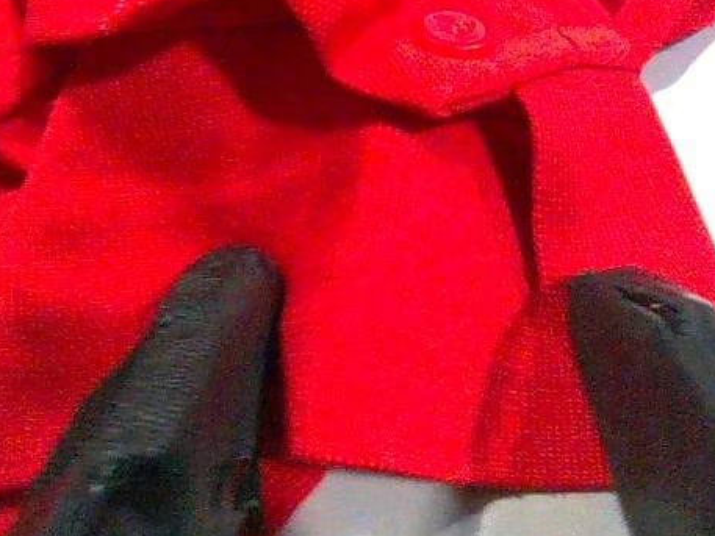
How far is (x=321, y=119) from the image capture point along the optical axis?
10.8cm

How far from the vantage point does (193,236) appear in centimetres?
10.6

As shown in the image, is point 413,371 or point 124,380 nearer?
point 124,380

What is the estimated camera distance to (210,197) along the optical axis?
0.108m

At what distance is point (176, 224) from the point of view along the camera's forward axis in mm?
106

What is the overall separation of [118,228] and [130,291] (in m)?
0.011

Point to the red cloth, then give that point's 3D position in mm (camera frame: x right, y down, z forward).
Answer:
[387,255], at (5, -2, 98)

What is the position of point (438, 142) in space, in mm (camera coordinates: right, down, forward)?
(14, -21, 107)

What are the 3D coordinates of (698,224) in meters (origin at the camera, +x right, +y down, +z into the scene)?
(0.059, -0.008, 0.110)

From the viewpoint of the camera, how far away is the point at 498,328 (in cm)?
10.1

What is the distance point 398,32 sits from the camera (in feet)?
0.324

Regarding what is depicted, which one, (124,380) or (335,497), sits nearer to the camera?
(124,380)

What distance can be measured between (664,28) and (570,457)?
96mm

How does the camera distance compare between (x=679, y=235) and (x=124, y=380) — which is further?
(x=679, y=235)

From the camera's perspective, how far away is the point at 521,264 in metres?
0.107

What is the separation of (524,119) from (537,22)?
0.055ft

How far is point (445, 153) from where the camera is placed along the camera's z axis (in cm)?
10.7

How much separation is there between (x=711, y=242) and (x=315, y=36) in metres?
0.075
